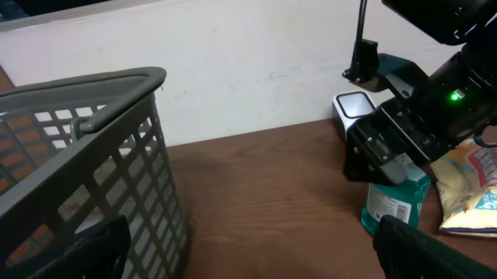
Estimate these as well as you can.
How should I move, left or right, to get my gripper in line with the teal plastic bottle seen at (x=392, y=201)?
right
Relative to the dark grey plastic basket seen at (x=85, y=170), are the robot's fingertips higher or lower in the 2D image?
lower
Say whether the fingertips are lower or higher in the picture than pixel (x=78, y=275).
higher
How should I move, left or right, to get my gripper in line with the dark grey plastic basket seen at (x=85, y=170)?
left
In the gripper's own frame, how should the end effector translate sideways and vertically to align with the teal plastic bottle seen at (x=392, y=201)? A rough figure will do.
18 centimetres right; 14 centimetres down
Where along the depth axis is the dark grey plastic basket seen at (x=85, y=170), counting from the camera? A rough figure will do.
approx. 18 centimetres
